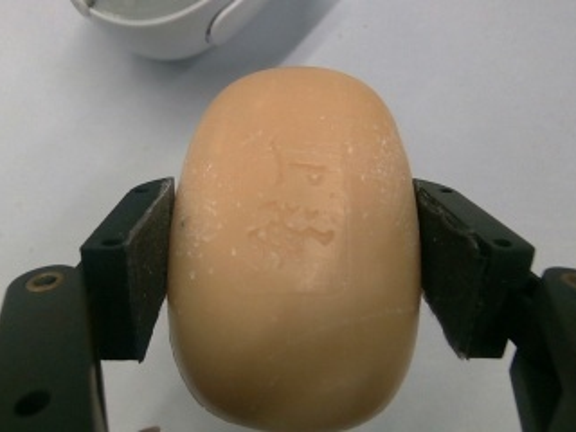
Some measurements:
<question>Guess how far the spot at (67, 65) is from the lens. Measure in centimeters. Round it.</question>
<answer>about 19cm</answer>
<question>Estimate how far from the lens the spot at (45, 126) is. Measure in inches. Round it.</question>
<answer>about 7in</answer>
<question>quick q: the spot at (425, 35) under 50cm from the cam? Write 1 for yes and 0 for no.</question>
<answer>1</answer>
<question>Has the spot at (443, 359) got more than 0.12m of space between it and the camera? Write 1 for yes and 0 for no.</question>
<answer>1</answer>
